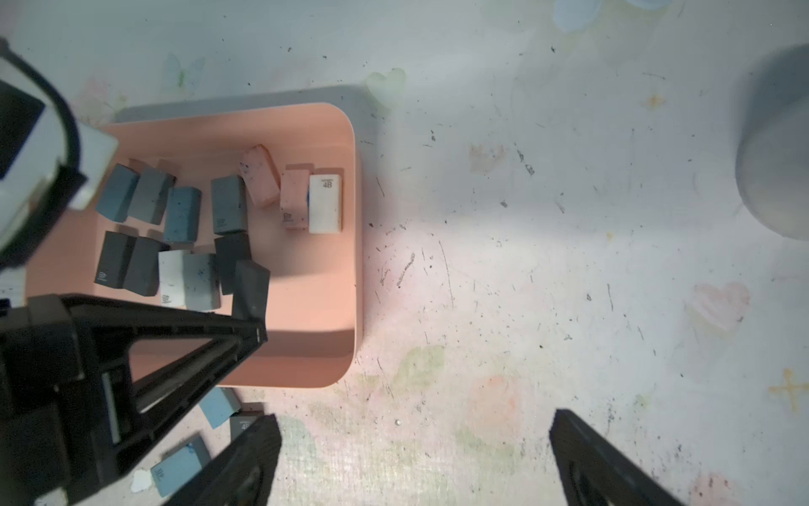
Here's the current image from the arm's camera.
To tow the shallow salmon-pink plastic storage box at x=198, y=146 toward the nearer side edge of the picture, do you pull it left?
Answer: yes
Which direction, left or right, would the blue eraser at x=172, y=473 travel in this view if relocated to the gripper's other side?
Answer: right
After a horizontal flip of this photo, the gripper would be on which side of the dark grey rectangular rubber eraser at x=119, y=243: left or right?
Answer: left
